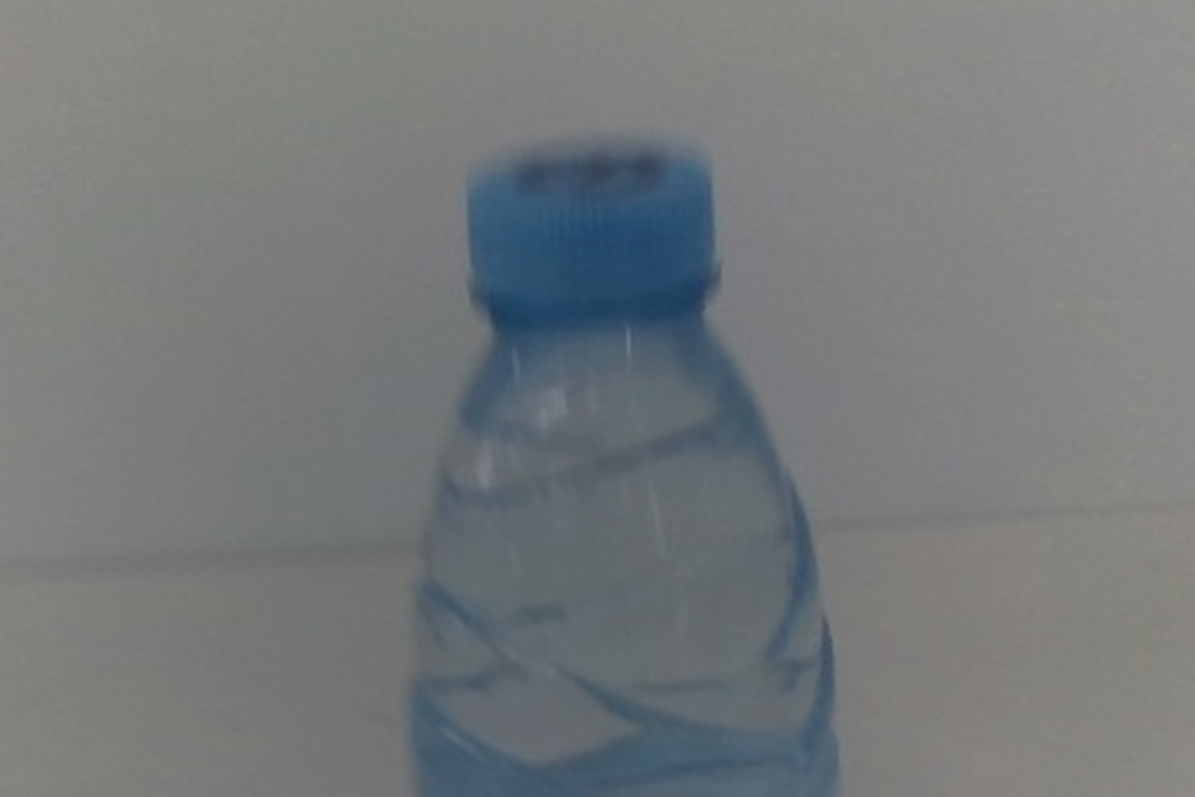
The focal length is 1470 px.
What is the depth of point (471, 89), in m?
0.40
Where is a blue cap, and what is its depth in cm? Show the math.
Pixel: (582, 210)
Edge pixels: (472, 240), (710, 222)
Size in the image = √((710 − 472)² + (240 − 222)²) = 239 px
True size ≈ 2.9 cm
Distance = focal length × true size / size in the image = 1470 × 2.9 / 239 = 17.8 cm
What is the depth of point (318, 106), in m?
0.40
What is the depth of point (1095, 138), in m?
0.40
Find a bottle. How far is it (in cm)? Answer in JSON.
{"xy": [621, 628], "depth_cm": 19.3}
